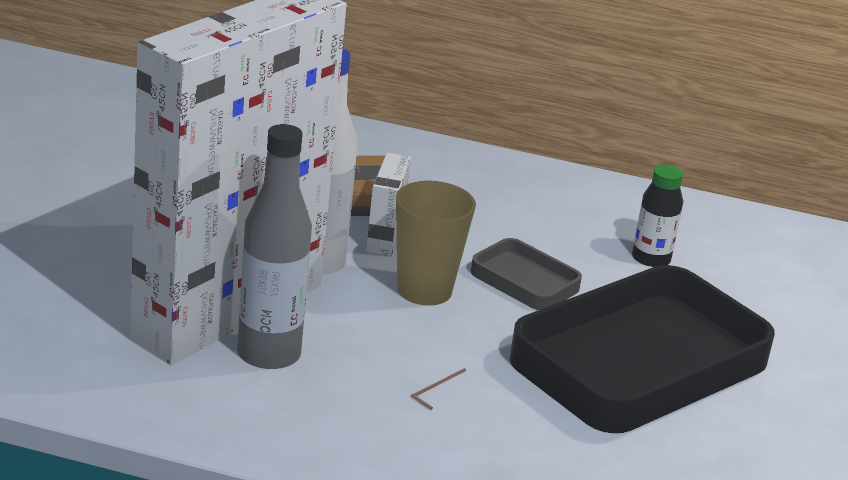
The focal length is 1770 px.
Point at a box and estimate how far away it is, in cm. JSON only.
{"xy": [386, 203], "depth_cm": 179.5}
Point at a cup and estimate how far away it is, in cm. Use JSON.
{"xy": [431, 239], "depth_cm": 170.5}
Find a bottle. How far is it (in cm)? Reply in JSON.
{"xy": [275, 259], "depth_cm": 157.3}
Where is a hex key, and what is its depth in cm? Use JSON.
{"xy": [433, 385], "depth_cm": 163.5}
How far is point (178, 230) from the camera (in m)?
1.551
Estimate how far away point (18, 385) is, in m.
1.573
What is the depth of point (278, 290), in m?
1.590
